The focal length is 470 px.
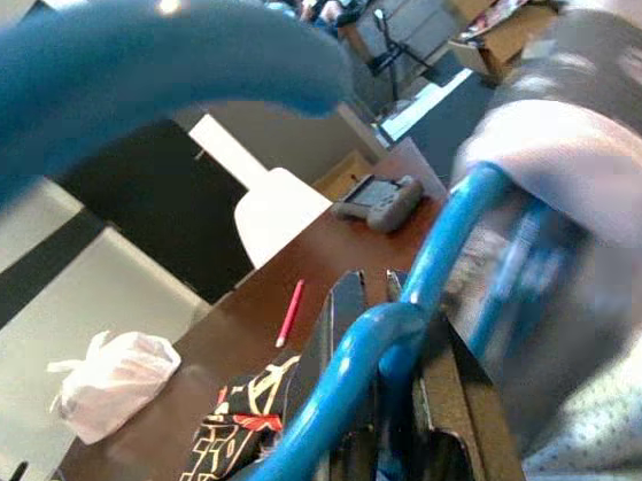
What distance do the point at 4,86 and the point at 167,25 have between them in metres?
0.025

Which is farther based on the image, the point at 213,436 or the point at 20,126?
the point at 213,436

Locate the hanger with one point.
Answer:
(366, 362)

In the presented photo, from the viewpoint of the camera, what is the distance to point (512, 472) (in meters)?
0.060

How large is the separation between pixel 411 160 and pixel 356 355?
68.8cm

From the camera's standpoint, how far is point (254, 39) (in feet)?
0.250

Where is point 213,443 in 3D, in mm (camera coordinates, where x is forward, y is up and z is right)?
(526, -224, -119)

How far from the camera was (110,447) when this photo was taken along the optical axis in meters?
0.876

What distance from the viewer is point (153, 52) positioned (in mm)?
72

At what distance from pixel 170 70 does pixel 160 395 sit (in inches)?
35.19

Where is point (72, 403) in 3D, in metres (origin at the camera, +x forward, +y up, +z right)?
(0.868, -0.295, -0.449)

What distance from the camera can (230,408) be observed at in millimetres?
516

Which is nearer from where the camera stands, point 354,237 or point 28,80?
point 28,80

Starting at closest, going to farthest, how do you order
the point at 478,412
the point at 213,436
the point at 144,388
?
the point at 478,412, the point at 213,436, the point at 144,388

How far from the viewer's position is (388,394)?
0.074 metres

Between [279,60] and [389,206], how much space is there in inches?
20.70

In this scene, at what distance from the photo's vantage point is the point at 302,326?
2.064 feet

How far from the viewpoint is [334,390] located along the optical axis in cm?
6.3
